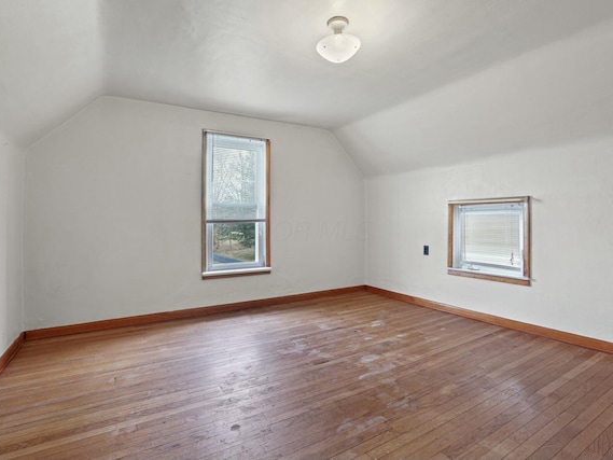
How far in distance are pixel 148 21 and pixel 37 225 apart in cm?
232

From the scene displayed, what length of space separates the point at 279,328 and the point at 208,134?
8.16 feet

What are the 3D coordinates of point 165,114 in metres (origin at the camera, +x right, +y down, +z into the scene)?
(-1.65, -1.34, 3.76)

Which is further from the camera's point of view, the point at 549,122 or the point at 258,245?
the point at 258,245

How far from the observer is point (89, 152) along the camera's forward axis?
3365mm

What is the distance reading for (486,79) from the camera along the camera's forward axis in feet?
9.62

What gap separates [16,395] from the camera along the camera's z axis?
213 cm

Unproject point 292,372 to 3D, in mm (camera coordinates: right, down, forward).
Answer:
(-109, 1096, 2499)

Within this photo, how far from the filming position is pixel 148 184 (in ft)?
12.0

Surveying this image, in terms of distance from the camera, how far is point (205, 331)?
3.40 m

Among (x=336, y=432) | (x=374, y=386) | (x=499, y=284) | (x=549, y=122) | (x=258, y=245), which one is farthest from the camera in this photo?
(x=258, y=245)

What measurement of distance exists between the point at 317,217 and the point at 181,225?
195 centimetres

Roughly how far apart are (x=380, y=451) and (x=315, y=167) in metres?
3.83

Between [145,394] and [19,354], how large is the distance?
153cm

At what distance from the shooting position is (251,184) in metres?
4.35

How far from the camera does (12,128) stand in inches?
99.4

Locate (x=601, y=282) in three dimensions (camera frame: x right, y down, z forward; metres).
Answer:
(2.64, 0.47, 2.93)

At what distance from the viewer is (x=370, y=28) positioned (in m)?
2.27

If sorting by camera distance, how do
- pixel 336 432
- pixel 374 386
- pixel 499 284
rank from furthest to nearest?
pixel 499 284, pixel 374 386, pixel 336 432

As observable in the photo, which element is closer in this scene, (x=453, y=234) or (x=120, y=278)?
(x=120, y=278)

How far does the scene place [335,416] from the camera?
1934 mm

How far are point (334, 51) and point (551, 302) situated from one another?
10.3 feet
